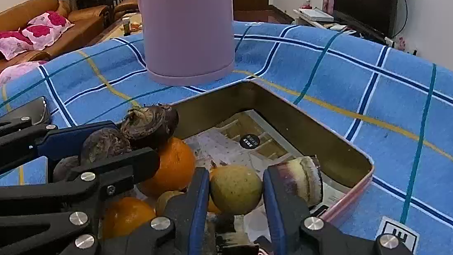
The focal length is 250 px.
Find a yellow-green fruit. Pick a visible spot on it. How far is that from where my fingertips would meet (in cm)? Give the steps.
Where the fingertips would meet: at (236, 179), depth ≈ 12.9 cm
Yellow-green fruit: at (236, 189), depth ≈ 11.0 cm
Forward = object depth − fingertip depth = 11.0 − 12.9 = -1.9 cm
Right of the fingertips ≈ 0.0 cm
Down from the fingertips ≈ -0.1 cm
Total distance = √(forward² + right² + down²) = √((-1.9)² + 0.0² + (-0.1)²) = 1.9 cm
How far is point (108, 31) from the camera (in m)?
1.893
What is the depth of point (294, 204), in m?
0.091
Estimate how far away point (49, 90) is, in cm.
30.6
